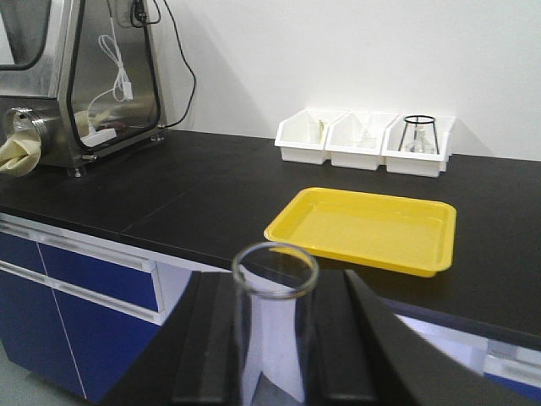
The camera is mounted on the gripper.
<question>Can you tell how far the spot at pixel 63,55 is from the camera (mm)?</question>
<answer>About 1144 mm</answer>
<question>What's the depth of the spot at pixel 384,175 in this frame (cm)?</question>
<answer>About 112.8 cm</answer>
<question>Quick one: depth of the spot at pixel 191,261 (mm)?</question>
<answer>About 828 mm</answer>
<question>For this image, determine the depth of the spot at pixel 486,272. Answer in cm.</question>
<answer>About 70.1 cm</answer>
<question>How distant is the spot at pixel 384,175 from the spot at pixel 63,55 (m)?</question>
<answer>About 0.928 m</answer>
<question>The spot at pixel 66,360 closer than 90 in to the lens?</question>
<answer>Yes</answer>
